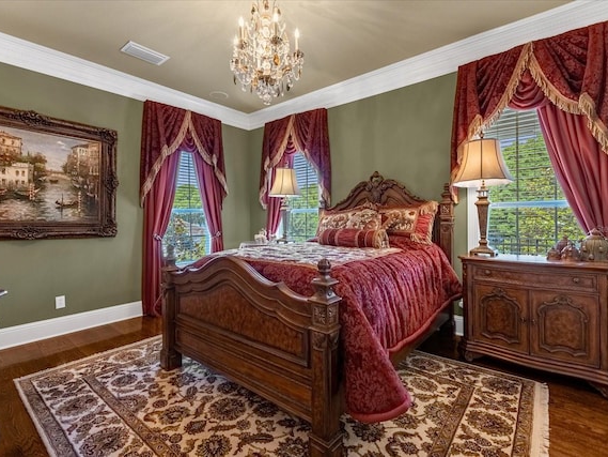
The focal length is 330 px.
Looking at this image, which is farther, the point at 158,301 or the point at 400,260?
the point at 158,301

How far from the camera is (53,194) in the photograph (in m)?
3.23

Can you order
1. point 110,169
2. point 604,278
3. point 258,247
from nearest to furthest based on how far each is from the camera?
point 604,278
point 258,247
point 110,169

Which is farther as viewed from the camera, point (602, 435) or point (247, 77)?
point (247, 77)

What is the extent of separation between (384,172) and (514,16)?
5.66 ft

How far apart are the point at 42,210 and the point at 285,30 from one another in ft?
9.54

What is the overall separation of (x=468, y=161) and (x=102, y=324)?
403 cm

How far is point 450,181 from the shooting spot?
328 cm

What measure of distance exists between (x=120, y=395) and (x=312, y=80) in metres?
3.62

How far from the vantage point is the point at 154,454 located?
5.24ft

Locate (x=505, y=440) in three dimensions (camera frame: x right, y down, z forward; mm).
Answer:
(1034, 1086, 1701)

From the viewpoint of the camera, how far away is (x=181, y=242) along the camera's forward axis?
441 centimetres

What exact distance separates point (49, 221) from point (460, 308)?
4.20 meters

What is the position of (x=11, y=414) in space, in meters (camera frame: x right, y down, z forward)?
(-1.75, 1.11, 1.89)

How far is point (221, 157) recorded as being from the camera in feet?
15.4

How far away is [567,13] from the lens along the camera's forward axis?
8.64 ft

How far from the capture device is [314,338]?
1.56m

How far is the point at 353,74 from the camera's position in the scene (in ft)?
12.3

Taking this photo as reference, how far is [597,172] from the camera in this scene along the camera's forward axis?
2.51 metres

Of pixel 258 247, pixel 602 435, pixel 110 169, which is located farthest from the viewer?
pixel 110 169

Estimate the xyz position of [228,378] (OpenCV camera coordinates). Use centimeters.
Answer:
(-49, 96, 207)

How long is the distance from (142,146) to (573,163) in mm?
4303

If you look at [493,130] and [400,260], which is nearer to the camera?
[400,260]
